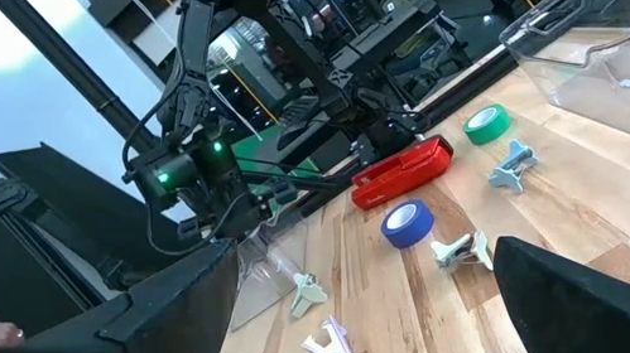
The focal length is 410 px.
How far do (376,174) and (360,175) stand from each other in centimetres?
3.1

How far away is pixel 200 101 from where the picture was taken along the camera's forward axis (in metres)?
0.54

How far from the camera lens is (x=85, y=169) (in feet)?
10.43

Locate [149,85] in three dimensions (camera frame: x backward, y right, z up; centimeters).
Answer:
(-356.7, -139.7, 77.6)

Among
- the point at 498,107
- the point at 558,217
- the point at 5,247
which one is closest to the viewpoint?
the point at 558,217

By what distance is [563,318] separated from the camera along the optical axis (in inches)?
3.08

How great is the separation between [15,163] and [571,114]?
2.96 metres

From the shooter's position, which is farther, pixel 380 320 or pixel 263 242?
pixel 263 242

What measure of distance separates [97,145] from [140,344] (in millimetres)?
3600

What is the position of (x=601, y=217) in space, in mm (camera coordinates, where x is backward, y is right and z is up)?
(-317, 231, -33)

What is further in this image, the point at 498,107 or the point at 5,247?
the point at 5,247

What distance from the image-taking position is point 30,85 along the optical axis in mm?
3083

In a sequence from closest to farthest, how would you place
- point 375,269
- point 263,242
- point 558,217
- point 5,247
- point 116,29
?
1. point 558,217
2. point 375,269
3. point 263,242
4. point 5,247
5. point 116,29

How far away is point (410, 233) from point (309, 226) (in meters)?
0.32

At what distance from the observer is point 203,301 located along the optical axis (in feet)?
0.28

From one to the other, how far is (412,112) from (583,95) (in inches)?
14.87

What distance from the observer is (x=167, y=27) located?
11.521 feet

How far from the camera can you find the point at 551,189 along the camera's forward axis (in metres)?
0.39

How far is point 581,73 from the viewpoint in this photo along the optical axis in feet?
1.25

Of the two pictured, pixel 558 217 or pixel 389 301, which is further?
pixel 389 301

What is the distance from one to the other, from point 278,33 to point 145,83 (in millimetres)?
3231

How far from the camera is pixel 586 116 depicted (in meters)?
0.44

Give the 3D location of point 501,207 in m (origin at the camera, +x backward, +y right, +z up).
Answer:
(-0.416, 0.194, -0.032)
